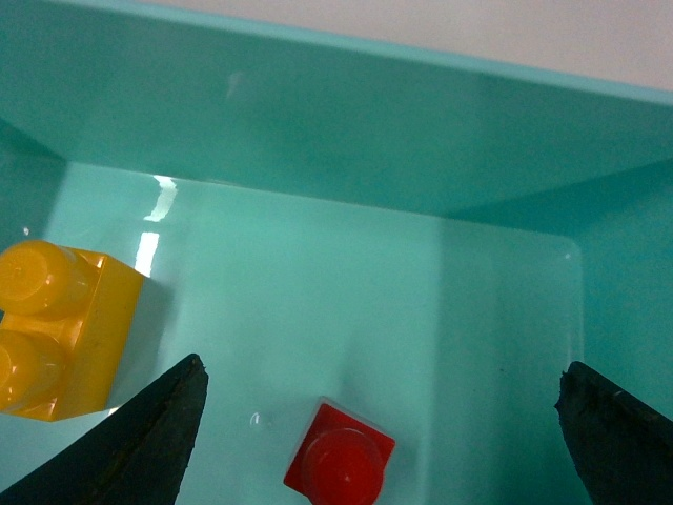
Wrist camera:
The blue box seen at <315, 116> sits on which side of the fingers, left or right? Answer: left
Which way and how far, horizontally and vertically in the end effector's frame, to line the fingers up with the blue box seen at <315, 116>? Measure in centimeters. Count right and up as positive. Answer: -1.9, 4.2
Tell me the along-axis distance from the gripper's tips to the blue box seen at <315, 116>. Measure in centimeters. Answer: 7.1
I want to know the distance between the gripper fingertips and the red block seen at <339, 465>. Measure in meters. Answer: 0.051
